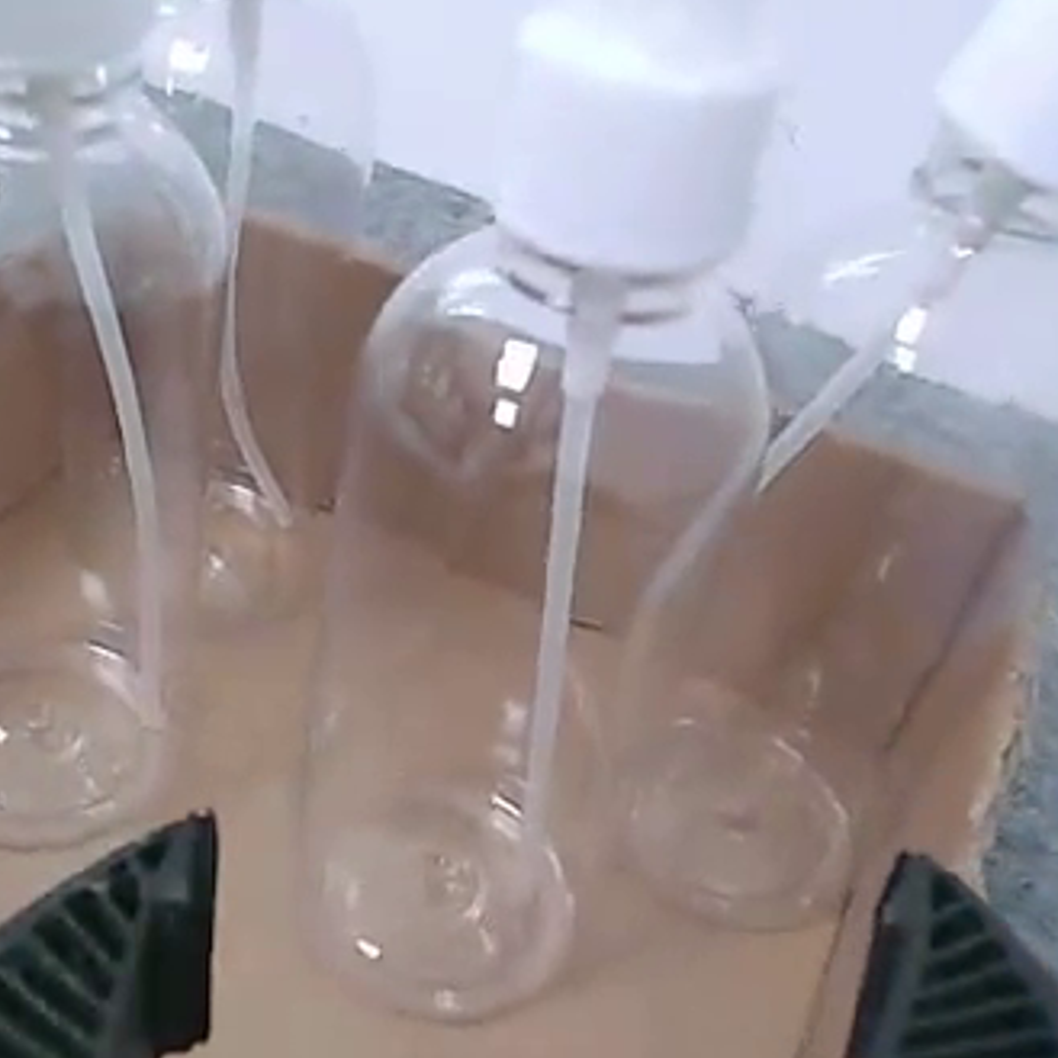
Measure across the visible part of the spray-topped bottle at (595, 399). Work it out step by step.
Actual span ≈ 4.3 cm
Endpoints: (366, 362), (766, 427)
Apparent span = √((766 − 366)² + (427 − 362)²) = 405 px
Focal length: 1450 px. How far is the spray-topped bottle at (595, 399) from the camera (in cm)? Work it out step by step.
Depth = focal length × actual span / apparent span = 1450 × 4.3 / 405 = 15.4 cm
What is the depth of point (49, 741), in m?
0.218
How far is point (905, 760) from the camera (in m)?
0.216
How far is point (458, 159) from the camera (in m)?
0.395
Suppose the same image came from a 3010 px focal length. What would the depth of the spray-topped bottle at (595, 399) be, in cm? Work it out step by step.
Depth = focal length × actual span / apparent span = 3010 × 4.3 / 405 = 32.0 cm
